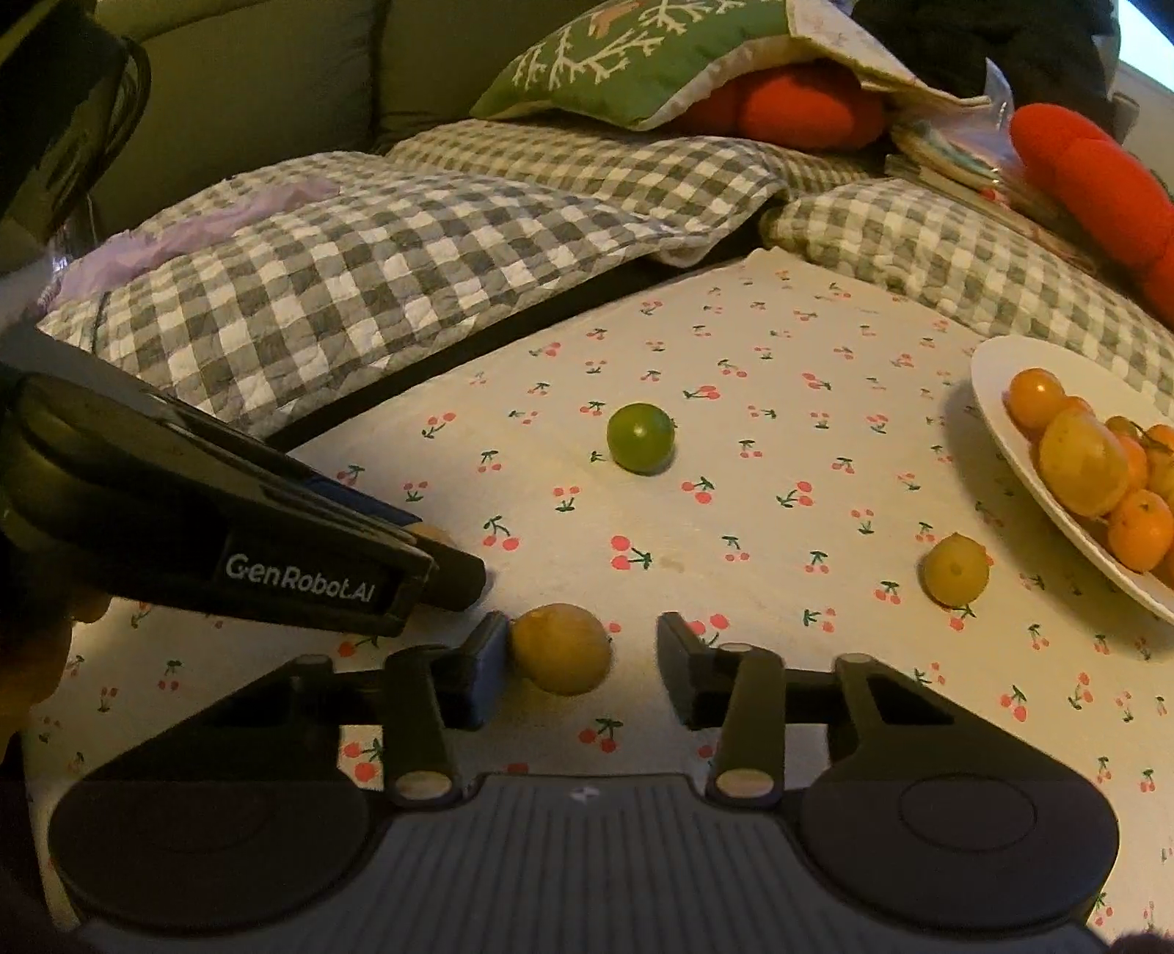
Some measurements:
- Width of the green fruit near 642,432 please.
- 0.027 m.
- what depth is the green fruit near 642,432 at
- 0.211 m.
